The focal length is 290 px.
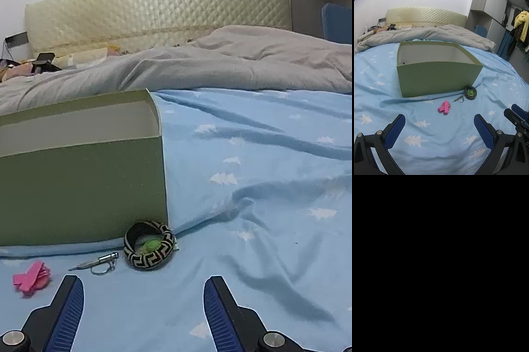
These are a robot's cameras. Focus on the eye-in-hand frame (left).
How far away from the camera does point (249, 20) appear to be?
5.598 ft

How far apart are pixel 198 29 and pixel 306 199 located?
1.695 metres

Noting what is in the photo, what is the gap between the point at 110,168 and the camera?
252 mm

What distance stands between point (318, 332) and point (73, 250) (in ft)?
0.768

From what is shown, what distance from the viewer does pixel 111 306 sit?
0.214 metres

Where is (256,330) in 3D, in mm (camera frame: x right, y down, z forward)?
(26, 46, 78)

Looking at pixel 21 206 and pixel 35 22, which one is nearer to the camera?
pixel 21 206

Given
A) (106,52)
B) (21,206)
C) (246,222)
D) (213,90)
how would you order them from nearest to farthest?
(21,206) < (246,222) < (213,90) < (106,52)

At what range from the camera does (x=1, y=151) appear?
15.44 inches

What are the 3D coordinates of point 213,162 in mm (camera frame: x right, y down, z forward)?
(54, -20, 419)

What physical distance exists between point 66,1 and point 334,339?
2.033m

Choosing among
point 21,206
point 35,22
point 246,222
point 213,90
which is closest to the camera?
point 21,206

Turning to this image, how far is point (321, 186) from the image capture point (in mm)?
340

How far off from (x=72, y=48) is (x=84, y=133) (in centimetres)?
158.1

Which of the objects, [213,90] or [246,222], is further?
[213,90]

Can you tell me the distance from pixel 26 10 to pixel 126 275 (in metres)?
2.007

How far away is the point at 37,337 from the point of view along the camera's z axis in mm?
67

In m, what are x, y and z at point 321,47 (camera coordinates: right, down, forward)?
(0.554, -0.491, 0.930)

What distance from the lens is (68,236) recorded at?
0.911 feet

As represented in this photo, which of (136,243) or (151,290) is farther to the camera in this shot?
(136,243)

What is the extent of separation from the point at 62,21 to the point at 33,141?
63.91 inches

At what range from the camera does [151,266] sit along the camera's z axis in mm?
251

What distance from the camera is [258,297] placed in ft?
0.698
